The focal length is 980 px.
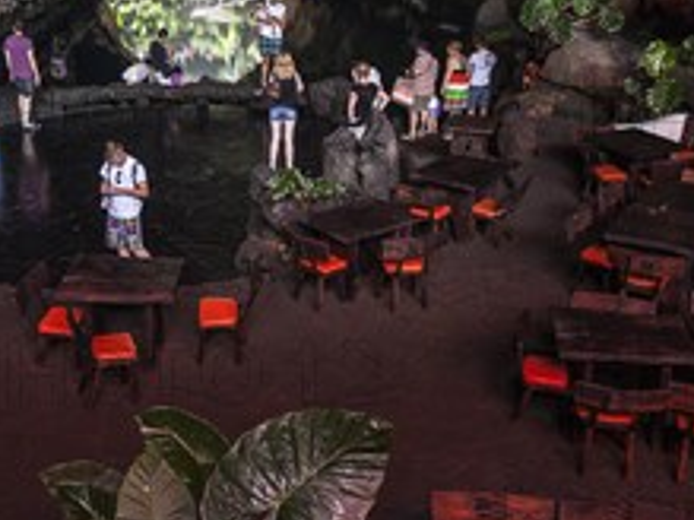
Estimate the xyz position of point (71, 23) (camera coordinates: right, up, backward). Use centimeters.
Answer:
(-776, 664, -2657)

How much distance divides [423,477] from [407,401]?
3.29 ft

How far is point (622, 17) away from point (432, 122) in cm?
346

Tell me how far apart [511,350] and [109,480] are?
4.77 m

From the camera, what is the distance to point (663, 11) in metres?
15.2

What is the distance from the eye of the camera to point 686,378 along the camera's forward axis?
288 inches

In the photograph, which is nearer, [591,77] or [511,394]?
[511,394]

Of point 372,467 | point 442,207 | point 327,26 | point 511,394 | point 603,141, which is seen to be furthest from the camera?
point 327,26

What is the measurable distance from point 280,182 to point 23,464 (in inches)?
191

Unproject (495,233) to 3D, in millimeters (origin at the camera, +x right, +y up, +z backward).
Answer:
(1557, 305, -10638)

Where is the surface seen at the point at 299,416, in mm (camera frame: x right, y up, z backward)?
(-202, -627, -3981)

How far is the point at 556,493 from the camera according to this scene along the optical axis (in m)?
6.66

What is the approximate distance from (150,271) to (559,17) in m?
9.85

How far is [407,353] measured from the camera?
8.38 m

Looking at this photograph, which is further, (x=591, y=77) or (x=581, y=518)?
(x=591, y=77)

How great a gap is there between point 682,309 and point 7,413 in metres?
5.32

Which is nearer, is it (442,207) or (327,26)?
(442,207)

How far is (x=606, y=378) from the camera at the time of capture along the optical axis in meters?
7.48

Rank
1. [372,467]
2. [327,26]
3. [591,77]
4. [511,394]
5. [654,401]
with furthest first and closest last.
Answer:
[327,26] → [591,77] → [511,394] → [654,401] → [372,467]

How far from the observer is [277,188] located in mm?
10674

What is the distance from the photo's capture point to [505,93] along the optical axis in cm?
1652

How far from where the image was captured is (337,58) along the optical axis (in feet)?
74.0

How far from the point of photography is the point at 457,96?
1417 centimetres
